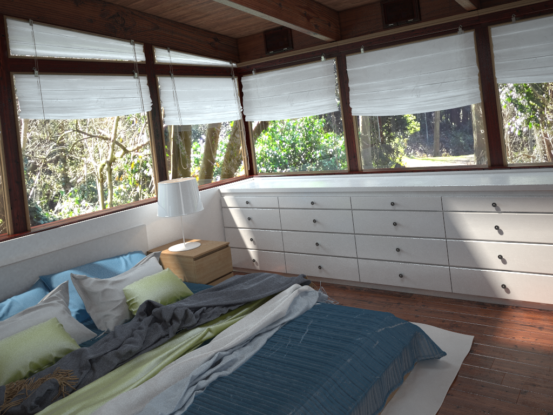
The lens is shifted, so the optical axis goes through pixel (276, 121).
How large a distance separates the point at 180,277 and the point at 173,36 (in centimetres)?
241

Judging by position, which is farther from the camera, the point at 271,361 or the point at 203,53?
the point at 203,53

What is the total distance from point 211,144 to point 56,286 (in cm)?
223

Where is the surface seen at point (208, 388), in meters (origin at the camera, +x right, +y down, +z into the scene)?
(-0.32, 1.25, 2.21)

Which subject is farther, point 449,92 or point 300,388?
point 449,92

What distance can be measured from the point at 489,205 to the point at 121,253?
292 centimetres

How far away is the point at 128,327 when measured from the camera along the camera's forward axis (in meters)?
2.66

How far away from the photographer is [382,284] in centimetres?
398

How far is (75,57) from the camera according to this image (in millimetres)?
3912

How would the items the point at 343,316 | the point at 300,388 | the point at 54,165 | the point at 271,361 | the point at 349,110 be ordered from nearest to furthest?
the point at 300,388
the point at 271,361
the point at 343,316
the point at 54,165
the point at 349,110

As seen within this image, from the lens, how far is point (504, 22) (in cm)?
390

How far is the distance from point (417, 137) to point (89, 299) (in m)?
3.05

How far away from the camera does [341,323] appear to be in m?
2.74

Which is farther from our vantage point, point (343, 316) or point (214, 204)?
point (214, 204)

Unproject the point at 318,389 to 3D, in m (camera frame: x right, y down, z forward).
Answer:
(0.19, 1.20, 2.12)

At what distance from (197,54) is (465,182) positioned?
117 inches

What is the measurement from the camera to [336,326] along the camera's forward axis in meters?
2.70

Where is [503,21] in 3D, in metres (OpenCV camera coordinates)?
(1.89, -0.83, 3.92)

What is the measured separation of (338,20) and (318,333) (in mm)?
3176

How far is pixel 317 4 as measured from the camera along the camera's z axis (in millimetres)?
4555

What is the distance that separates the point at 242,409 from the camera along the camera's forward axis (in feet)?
6.59

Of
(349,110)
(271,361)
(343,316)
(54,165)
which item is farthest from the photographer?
(349,110)

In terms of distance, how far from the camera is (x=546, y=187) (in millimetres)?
3182
